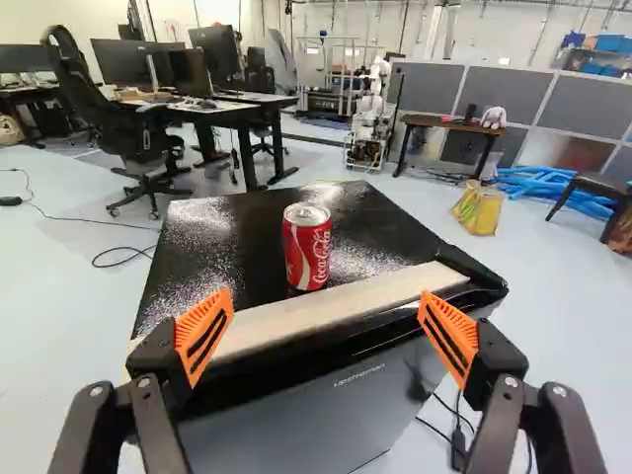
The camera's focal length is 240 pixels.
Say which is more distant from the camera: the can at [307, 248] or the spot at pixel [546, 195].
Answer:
the spot at pixel [546, 195]
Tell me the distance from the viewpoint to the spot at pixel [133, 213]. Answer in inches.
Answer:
74.6 in
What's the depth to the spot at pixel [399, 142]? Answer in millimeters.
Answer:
3144 mm
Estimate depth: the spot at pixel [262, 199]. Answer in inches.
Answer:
21.1 in
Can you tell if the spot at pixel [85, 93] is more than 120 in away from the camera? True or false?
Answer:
false
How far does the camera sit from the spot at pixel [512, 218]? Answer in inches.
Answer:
90.0 in
